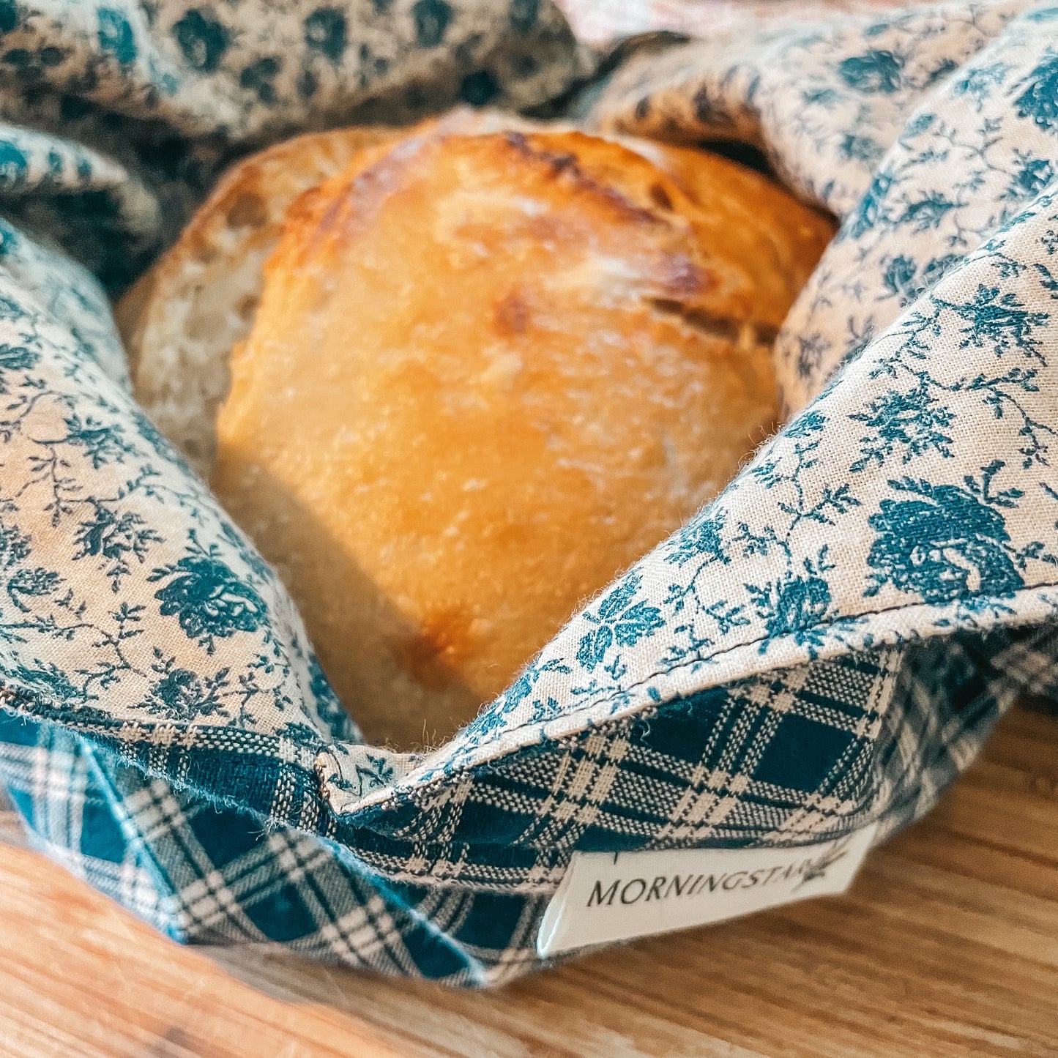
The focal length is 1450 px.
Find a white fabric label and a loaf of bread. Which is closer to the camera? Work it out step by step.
White fabric label: at (689, 888), depth ≈ 27.1 cm
Loaf of bread: at (478, 390), depth ≈ 31.1 cm
Comparison: 27.1 < 31.1
Answer: white fabric label
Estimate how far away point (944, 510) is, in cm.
23.5
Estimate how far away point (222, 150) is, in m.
0.40
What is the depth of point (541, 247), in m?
0.33
